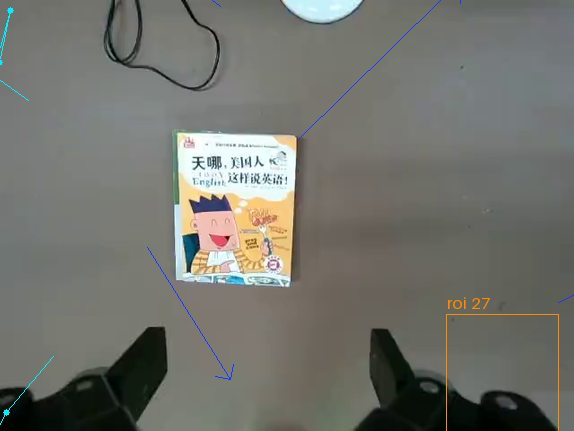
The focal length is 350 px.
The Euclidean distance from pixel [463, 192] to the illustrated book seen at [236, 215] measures 0.361 metres.
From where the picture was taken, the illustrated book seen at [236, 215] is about 0.536 metres away.
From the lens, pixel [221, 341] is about 0.617 metres away.
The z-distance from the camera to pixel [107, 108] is 0.525 metres.
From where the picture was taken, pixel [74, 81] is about 0.516 metres away.
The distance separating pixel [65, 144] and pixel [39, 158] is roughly 0.051 metres.
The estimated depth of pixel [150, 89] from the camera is 0.519 metres.
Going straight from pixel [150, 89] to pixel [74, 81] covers 0.113 metres.
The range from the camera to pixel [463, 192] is 0.552 metres.
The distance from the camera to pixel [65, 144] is 0.537 metres.
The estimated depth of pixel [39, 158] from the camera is 0.543 metres.
